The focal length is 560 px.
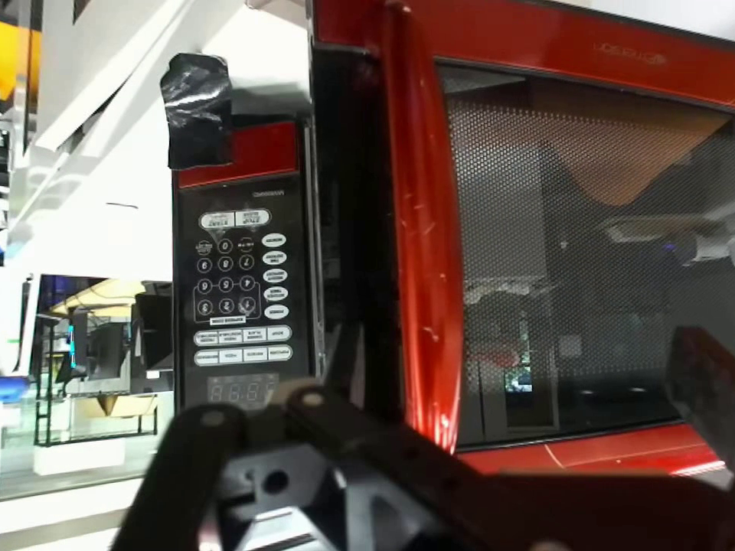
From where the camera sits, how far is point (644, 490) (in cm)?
8.9

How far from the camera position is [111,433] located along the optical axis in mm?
4459

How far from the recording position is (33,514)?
13.759 ft

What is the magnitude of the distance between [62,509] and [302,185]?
15.605ft

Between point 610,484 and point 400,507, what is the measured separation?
36mm

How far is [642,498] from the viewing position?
0.286 feet

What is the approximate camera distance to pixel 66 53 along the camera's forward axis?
0.622 meters

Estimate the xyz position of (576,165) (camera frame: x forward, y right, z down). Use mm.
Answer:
(282, 108, -57)

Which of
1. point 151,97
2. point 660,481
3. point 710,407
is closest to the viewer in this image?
point 660,481

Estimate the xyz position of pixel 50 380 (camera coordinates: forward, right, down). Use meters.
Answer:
(4.212, -2.242, 0.750)

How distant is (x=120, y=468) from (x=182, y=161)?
4.732 m

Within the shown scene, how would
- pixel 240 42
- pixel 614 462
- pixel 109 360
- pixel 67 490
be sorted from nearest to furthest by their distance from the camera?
pixel 614 462, pixel 240 42, pixel 109 360, pixel 67 490

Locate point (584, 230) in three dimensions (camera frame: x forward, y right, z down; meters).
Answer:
(0.279, 0.111, -0.023)

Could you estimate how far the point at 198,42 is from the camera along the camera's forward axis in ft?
1.348

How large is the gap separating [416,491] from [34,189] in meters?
0.923

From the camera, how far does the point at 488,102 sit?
0.269 m

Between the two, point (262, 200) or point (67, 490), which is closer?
point (262, 200)

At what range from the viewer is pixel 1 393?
3.016 metres

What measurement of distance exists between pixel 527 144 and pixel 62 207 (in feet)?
2.092

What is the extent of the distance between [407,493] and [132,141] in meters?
0.545

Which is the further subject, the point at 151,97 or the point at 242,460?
the point at 151,97

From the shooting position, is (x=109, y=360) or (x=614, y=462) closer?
(x=614, y=462)

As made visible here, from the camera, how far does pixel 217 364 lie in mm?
420
